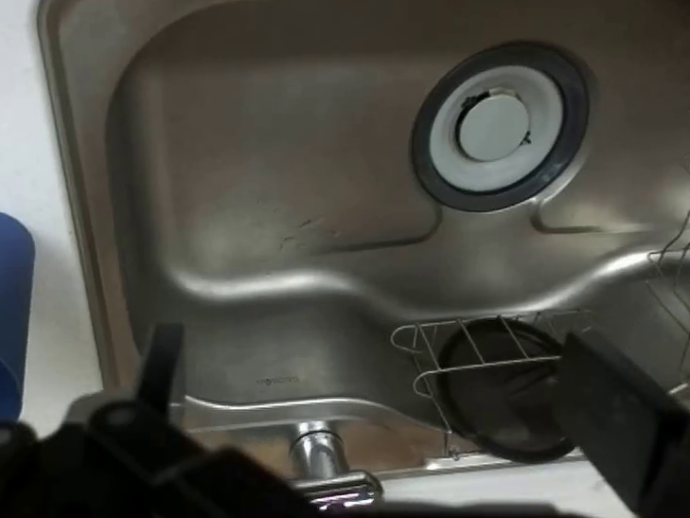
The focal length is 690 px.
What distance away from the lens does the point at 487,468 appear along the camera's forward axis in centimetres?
70.1

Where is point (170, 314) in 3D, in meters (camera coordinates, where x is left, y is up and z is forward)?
(0.179, -0.057, 0.697)

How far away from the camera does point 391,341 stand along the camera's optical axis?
0.778 m

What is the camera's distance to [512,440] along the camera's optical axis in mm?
698

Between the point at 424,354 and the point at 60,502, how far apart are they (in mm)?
671

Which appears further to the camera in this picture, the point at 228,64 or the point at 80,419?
the point at 228,64

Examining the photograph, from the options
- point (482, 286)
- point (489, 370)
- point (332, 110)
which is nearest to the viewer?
point (332, 110)

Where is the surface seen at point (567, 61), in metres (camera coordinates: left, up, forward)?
(-0.214, 0.193, 0.724)

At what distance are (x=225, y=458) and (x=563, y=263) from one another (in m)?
0.807

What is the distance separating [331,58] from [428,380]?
1.103 ft

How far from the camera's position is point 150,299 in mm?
654

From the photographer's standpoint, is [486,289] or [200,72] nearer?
[200,72]

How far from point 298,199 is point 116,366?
10.49 inches

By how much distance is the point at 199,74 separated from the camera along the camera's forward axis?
621mm

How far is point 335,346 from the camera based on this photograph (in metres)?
0.728

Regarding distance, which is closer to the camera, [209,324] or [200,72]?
[200,72]

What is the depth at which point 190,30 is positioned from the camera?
0.598 m

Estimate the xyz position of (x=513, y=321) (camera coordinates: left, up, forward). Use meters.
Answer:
(-0.183, -0.070, 0.801)

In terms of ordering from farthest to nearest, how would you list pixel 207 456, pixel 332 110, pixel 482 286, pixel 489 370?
pixel 482 286 > pixel 489 370 > pixel 332 110 > pixel 207 456

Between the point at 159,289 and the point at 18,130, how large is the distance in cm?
28.8

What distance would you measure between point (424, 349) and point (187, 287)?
26.3 centimetres

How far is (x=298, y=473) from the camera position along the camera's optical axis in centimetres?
66.1

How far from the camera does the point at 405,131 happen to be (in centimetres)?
72.2
